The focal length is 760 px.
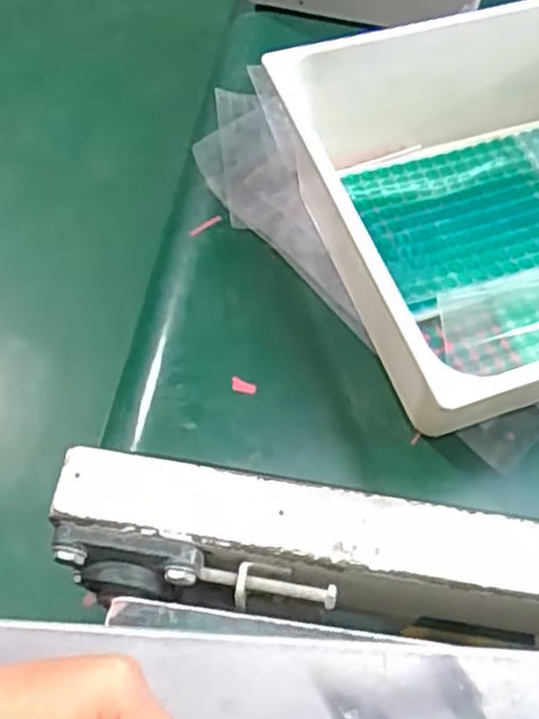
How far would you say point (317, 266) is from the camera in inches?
22.73

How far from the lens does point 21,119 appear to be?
1518mm

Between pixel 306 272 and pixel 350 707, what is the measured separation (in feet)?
1.05

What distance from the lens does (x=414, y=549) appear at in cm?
47.1

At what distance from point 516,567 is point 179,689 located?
0.787 feet

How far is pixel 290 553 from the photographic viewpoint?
1.529 ft

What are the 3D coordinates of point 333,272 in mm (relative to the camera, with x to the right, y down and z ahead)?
(49, -67, 576)

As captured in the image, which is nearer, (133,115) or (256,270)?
(256,270)

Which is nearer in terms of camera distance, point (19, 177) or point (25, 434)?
point (25, 434)

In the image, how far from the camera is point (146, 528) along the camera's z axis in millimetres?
470

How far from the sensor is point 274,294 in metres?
0.56

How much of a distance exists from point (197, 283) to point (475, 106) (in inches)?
10.85

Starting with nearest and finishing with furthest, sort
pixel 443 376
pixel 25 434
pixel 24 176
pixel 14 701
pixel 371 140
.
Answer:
pixel 14 701 < pixel 443 376 < pixel 371 140 < pixel 25 434 < pixel 24 176

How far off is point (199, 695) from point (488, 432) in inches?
11.04

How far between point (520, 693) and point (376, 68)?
1.374 feet

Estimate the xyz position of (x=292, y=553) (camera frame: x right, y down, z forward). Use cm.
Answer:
(1.4, 11.6, 46.6)

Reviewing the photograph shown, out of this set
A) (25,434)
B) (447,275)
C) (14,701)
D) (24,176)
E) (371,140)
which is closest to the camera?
(14,701)

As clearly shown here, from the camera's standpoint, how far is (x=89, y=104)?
1555 mm

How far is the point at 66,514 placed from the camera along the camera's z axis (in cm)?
47.2

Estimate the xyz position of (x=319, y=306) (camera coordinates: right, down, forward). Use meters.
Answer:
(0.037, -0.039, 0.553)

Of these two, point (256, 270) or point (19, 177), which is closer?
point (256, 270)

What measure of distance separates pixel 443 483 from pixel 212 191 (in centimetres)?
28.2

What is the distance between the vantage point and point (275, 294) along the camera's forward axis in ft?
1.84
